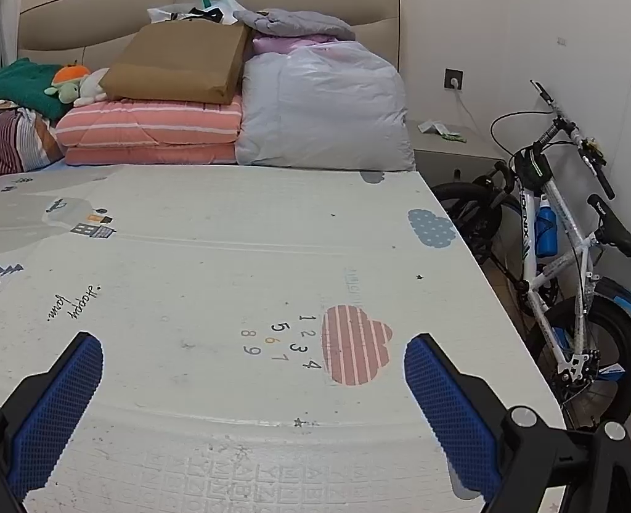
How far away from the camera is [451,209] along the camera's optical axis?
1.40m

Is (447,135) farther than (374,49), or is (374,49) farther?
(447,135)

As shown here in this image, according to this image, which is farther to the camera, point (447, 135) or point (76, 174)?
point (447, 135)

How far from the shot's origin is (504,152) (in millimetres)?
1421

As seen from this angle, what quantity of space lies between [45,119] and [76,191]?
0.42 metres

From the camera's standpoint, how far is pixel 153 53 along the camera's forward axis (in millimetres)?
948

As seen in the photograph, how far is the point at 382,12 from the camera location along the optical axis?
1217mm

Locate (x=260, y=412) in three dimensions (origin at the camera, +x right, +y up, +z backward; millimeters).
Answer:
(-61, -193, -437)

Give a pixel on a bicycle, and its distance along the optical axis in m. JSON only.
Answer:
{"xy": [562, 230], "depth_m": 0.981}

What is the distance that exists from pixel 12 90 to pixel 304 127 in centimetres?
105.3

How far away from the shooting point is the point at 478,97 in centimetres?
152.0

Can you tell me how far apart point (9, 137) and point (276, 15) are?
0.95 m

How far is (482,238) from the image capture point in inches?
55.57

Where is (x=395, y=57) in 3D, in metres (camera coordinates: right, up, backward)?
(0.343, 0.767, -1.329)

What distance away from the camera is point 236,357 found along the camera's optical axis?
1.662 ft

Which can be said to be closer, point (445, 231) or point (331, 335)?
point (331, 335)

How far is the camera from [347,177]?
1.00 meters

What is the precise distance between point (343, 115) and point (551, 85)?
0.86m
